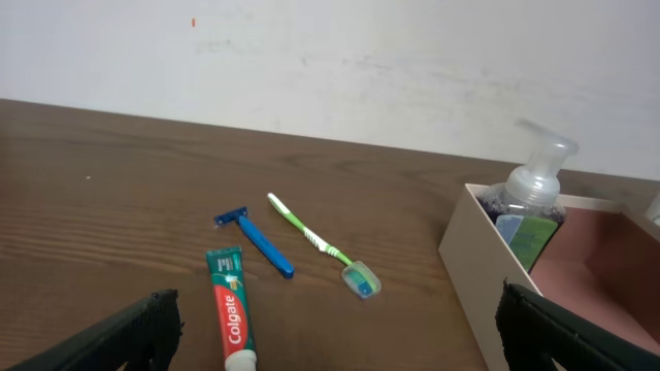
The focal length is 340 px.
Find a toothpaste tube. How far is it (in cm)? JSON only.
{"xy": [223, 259], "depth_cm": 31.8}
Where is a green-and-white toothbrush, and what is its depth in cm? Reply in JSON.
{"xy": [358, 276], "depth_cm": 32.0}
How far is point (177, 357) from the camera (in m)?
0.243
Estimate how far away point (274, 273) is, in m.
0.327
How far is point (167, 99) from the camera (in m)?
0.579
